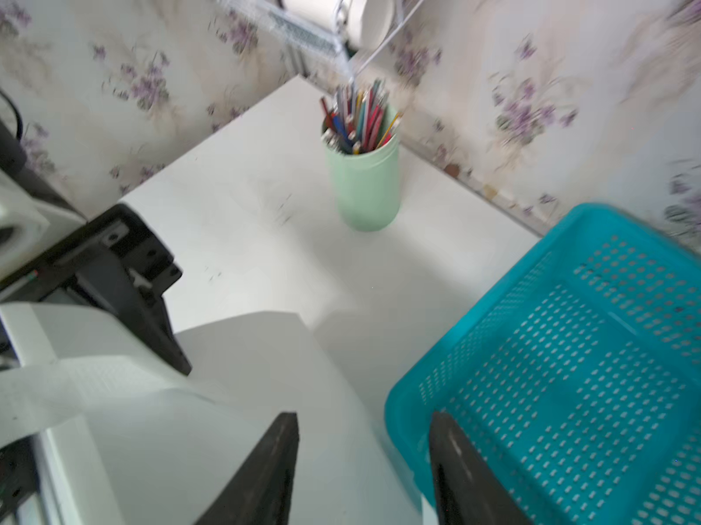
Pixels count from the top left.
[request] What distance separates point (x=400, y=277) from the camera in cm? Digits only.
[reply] 44.9
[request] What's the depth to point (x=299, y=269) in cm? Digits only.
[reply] 47.9
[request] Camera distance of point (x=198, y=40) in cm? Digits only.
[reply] 57.5
